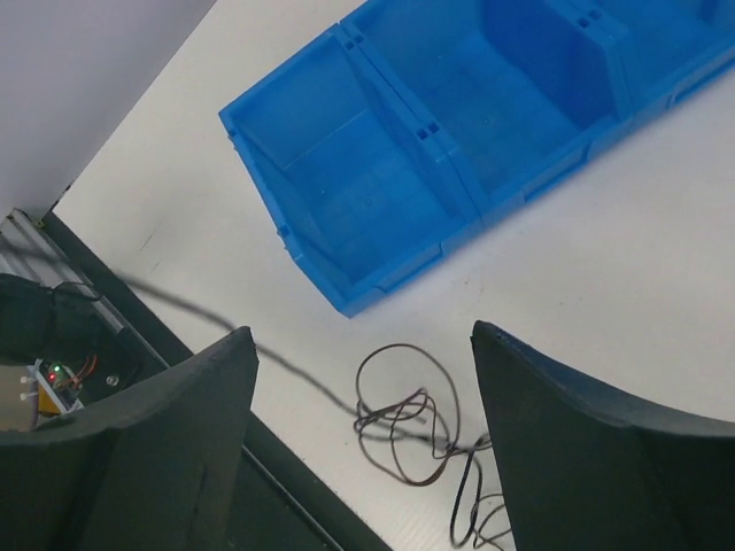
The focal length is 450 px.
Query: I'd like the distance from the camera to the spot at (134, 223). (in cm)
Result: 61.0 cm
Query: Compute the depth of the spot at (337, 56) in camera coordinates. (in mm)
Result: 456 mm
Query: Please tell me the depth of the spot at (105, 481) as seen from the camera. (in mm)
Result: 64 mm
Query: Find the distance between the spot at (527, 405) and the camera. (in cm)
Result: 10.1 cm
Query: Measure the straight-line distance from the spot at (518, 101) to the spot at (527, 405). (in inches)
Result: 17.5 in
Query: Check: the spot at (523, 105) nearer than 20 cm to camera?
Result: No
